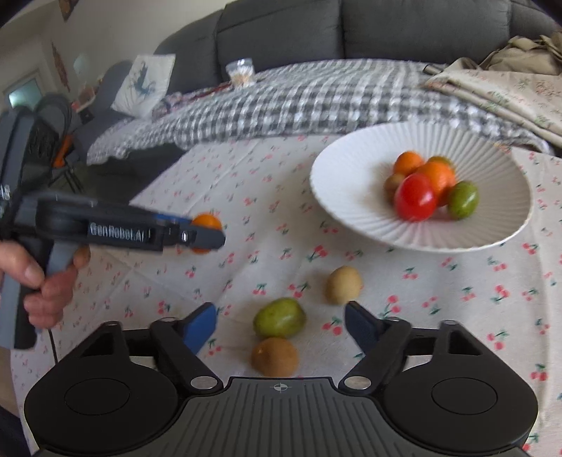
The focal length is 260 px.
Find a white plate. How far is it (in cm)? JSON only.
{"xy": [350, 172], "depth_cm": 25.4}
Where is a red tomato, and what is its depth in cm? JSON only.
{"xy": [414, 199], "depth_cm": 17.9}
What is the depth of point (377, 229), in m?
0.175
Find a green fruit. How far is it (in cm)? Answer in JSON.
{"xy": [281, 318], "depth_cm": 16.1}
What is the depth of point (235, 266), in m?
0.237
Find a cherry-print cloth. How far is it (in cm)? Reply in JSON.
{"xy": [283, 245], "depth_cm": 23.7}
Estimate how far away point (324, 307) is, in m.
0.183
